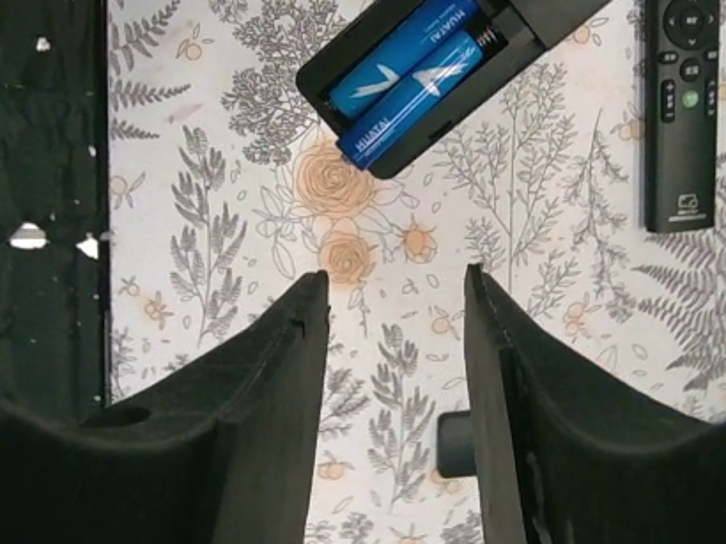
(1) How far must the fingertips go to be at the blue battery at pixel x=450, y=6? I need it in cm. Round it.
Solution: 7
(2) How far do I shift left or right to line up with the slim black remote control at pixel x=682, y=0? I need it in cm. Round it.
Solution: 14 right
(3) From the tips of the fingers, how far forward along the approach axis is the slim black remote control at pixel x=682, y=0? I need it in cm. Round it.
Solution: 22
